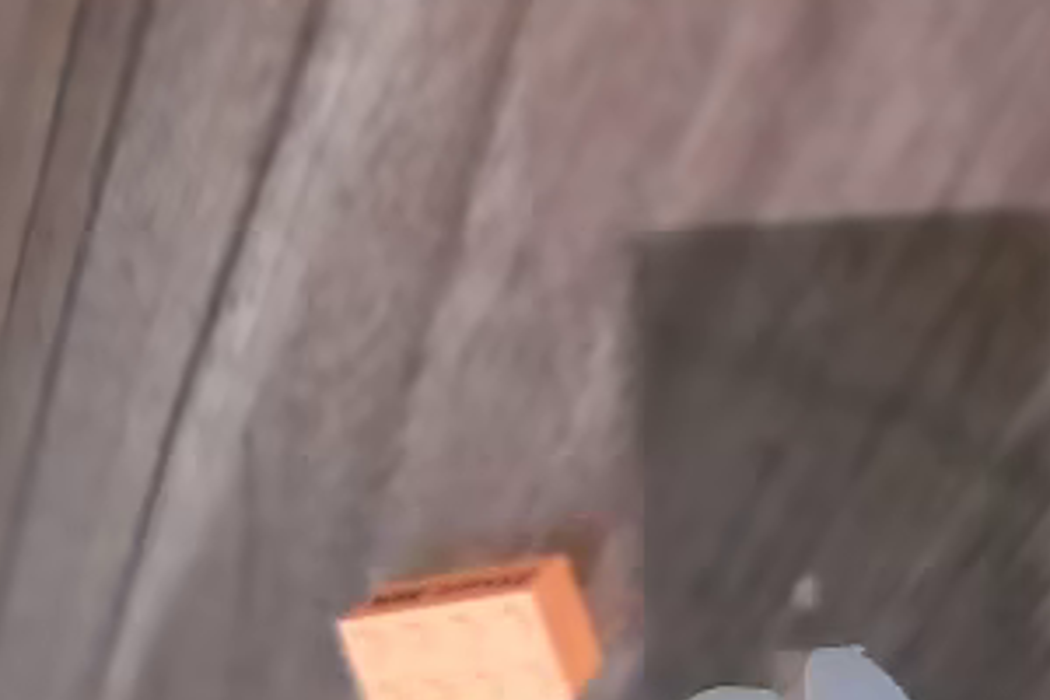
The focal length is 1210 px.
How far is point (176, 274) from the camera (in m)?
0.20
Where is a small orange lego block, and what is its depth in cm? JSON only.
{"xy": [463, 645], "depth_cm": 17.6}
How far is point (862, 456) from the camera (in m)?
0.16
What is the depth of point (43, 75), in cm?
20.6
